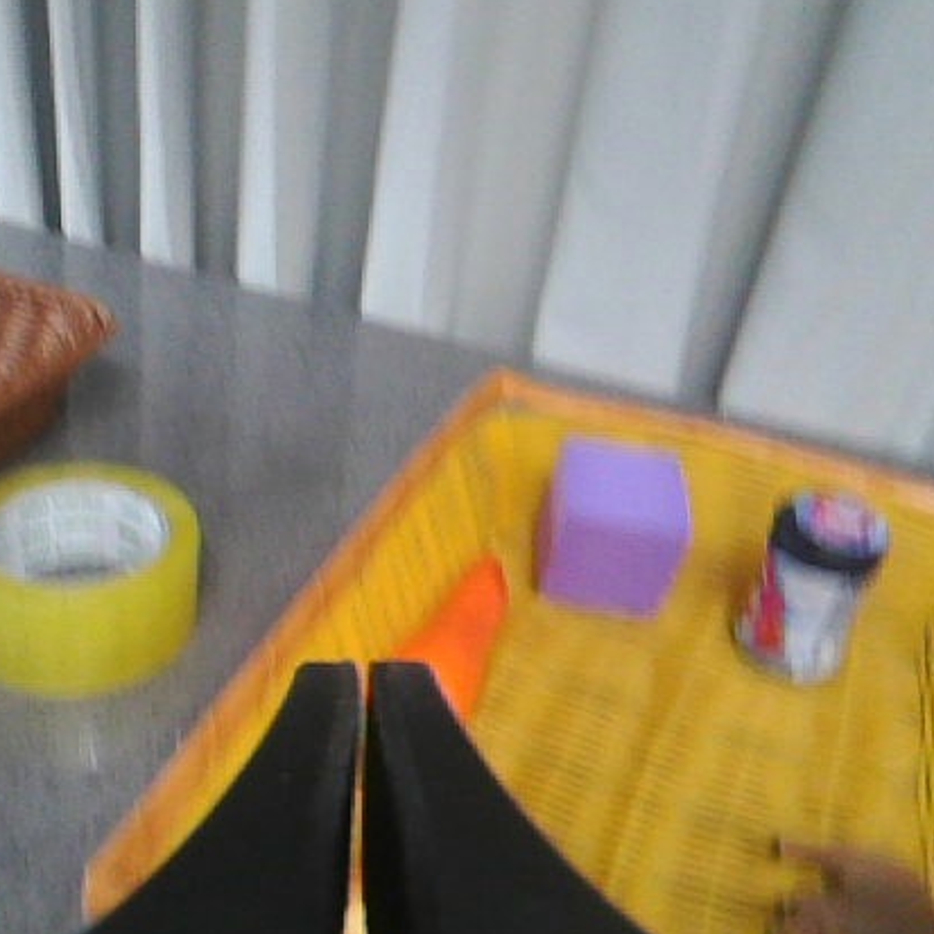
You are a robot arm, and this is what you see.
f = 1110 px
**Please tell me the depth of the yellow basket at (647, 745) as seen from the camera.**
About 475 mm.

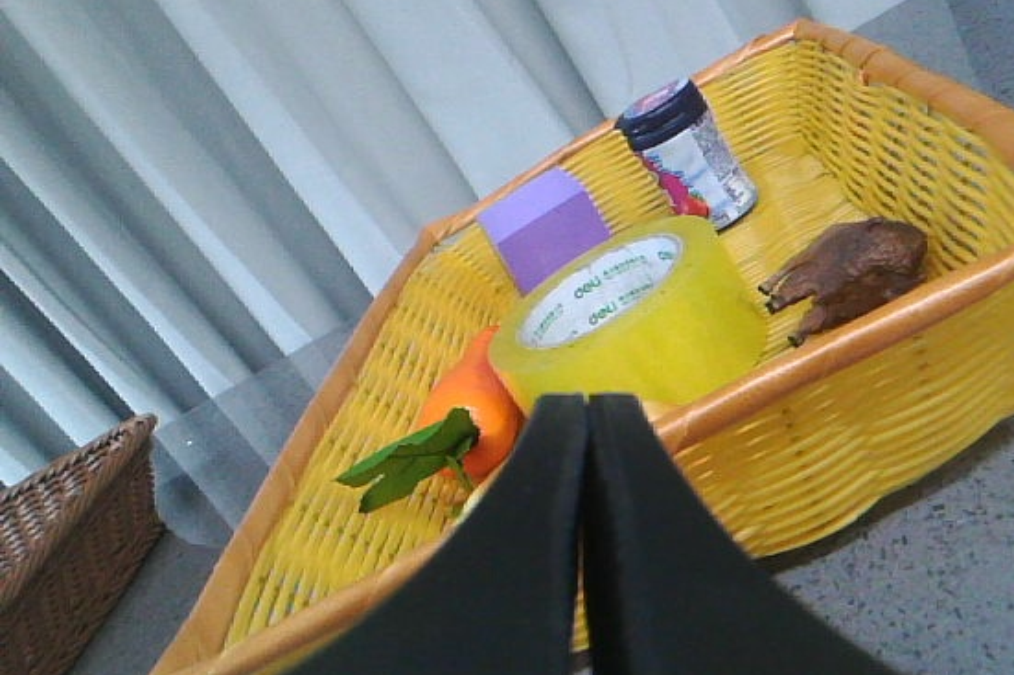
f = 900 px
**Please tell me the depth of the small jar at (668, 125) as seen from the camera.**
About 470 mm.

